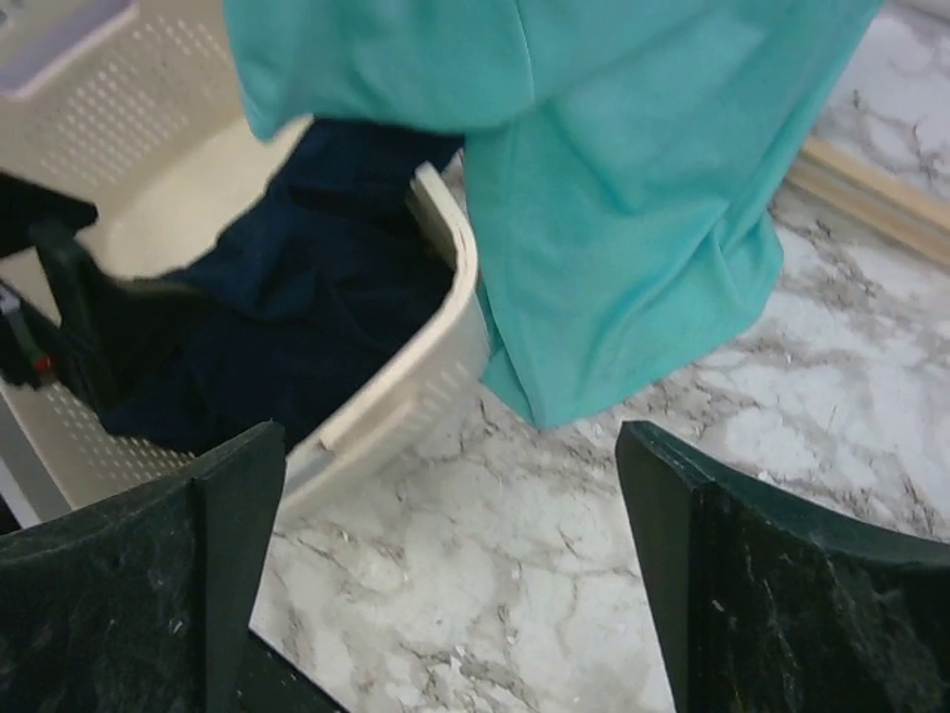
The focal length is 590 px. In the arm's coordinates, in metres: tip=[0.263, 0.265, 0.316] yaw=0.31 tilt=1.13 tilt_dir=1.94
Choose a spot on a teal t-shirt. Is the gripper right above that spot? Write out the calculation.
Teal t-shirt: at (624, 223)
Going straight down, the gripper lands at: (520, 481)
Gap right in the picture ≈ 0.087 m
Gap up in the picture ≈ 0.189 m
Picture right, in the arm's axes = (cos(yaw), sin(yaw)) = (cos(0.31), sin(0.31)) = (0.952, 0.305)
Picture up, in the arm's axes = (-sin(yaw), cos(yaw)) = (-0.305, 0.952)
Move = gap right × picture right + gap up × picture up = 0.087 × (0.952, 0.305) + 0.189 × (-0.305, 0.952) = (0.025, 0.206) m
New position = tip + move = (0.263, 0.265) + (0.025, 0.206) = (0.288, 0.471) m
Length of the move = √(0.025² + 0.206²) = 0.208 m
Lined up (within 0.02 m)? 0.208 ≥ 0.02, so no
